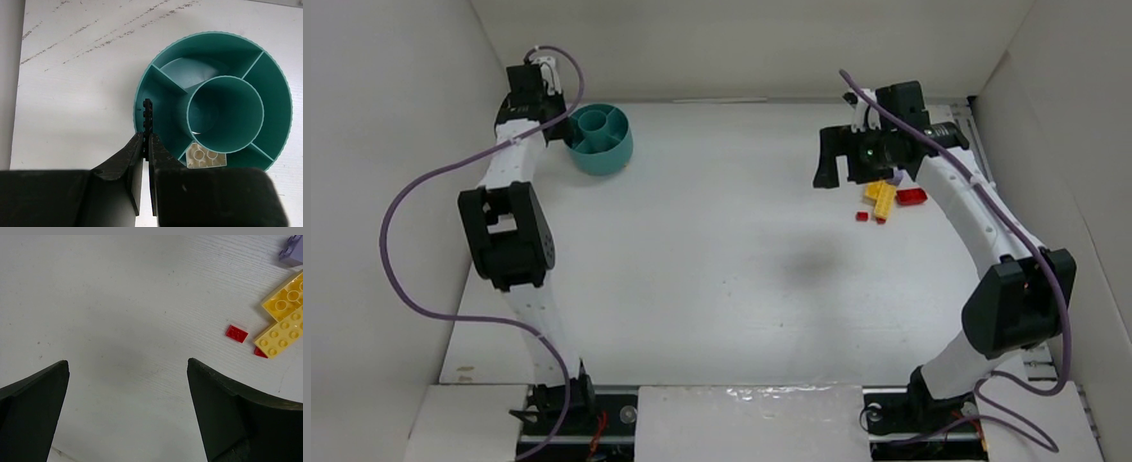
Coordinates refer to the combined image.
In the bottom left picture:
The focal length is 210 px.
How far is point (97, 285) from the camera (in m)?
0.33
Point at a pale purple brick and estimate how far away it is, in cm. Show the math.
Position in the image: (293, 250)
Opposite edges: (290, 236), (290, 265)
Apparent span = 265 − 236 = 29 px
Physical span ≈ 3.2 cm
Depth = focal length × physical span / apparent span = 210 × 3.2 / 29 = 23.2 cm
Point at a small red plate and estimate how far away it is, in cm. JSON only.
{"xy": [236, 333], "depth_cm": 28.3}
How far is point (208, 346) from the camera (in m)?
0.30
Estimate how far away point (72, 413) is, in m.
0.40
